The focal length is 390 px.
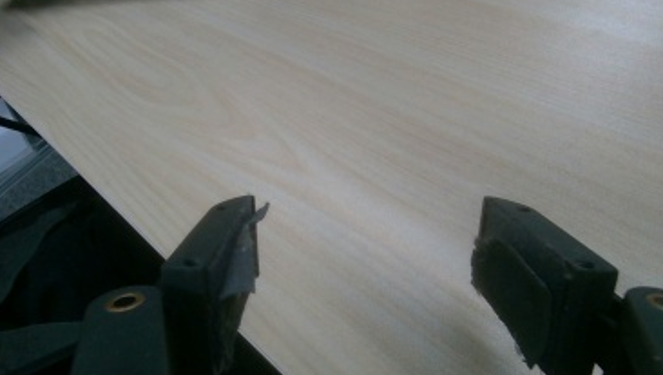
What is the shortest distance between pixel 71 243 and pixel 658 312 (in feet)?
1.077

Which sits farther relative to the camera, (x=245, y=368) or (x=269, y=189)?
(x=269, y=189)

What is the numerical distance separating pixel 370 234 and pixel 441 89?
76mm

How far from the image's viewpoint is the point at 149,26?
0.248m

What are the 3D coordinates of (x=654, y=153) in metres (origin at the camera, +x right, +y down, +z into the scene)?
(0.115, -0.012, 0.140)

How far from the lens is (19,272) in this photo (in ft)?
0.926

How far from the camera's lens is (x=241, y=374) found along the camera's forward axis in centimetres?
12.7

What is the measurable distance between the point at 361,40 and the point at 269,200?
9.9 cm

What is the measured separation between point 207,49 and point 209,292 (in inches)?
7.45

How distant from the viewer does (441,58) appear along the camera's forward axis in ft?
0.606

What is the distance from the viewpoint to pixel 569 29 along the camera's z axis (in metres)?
0.179

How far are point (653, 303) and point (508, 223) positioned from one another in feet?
0.094

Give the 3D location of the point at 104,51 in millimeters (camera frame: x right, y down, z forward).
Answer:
(-140, -83, 241)

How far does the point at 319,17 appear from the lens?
0.719 feet

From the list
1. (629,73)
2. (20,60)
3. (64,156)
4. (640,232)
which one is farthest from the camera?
(20,60)

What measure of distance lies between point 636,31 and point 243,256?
0.631 feet

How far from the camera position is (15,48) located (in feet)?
0.859

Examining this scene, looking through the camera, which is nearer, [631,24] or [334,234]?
[334,234]

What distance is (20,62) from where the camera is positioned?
0.826 ft

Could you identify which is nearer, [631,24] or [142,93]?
[631,24]

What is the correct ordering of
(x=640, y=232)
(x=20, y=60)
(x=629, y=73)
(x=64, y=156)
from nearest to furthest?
(x=640, y=232)
(x=629, y=73)
(x=64, y=156)
(x=20, y=60)

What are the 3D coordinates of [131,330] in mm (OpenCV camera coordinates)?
(-30, 22, 58)

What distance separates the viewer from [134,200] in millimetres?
173
